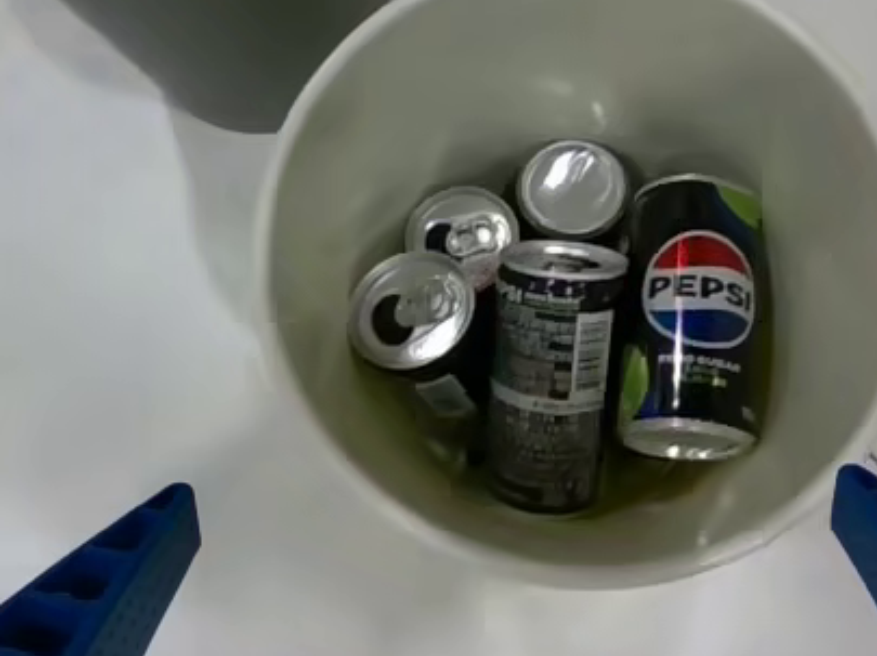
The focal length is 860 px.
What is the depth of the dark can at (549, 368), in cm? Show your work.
Real span ~ 10.9 cm
Opposite edges: (531, 509), (566, 241)
Span in pixels = sqrt((566 - 531)**2 + (509 - 241)**2) = 270 px
Depth = focal length * real span / span in pixels = 860 * 10.9 / 270 = 34.7 cm
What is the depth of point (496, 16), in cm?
31.4
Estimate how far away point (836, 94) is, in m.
0.28
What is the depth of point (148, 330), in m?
0.49
